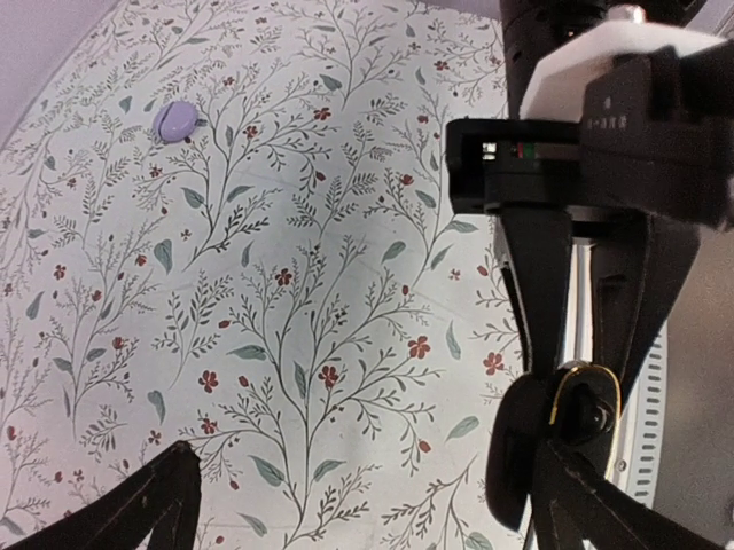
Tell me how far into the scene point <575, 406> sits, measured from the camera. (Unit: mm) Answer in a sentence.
From the lens, point <575, 406> is about 101mm away.
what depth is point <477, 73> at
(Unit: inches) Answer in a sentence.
The range from the camera to point <477, 73> is 16.3in.
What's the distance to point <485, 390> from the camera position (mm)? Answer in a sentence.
Looking through the camera, point <485, 390> is about 290mm away.
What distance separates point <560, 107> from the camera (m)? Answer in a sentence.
In this image, the depth of point <560, 107> is roughly 0.093m.
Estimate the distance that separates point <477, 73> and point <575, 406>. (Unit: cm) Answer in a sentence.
Going straight from point <477, 73> to point <575, 406> covers 42.3cm.
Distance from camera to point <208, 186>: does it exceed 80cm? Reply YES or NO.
NO
